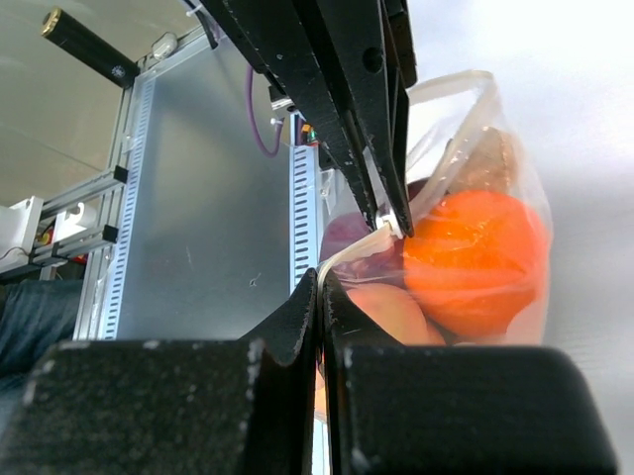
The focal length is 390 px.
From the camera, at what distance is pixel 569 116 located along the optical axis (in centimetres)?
37.2

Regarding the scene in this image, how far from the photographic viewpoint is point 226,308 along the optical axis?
1.706ft

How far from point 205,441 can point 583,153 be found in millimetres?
422

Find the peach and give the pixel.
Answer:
(375, 307)

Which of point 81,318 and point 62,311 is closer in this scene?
point 81,318

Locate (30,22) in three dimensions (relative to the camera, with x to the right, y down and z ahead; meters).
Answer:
(-0.867, -0.649, 1.143)

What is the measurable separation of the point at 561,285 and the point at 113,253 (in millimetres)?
675

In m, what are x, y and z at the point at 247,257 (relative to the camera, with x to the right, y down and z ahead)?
(-0.101, 0.024, 0.526)

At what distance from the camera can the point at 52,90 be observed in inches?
48.87

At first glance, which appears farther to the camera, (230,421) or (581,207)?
(581,207)

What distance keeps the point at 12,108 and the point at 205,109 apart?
0.925m

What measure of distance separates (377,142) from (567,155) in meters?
0.286

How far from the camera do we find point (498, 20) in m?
0.438

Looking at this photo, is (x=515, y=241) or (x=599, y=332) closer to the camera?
(x=515, y=241)

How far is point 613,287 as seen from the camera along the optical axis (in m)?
0.318

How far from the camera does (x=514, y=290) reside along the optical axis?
0.226 metres

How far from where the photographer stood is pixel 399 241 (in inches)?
9.32

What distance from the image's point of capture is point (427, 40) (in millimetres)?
480
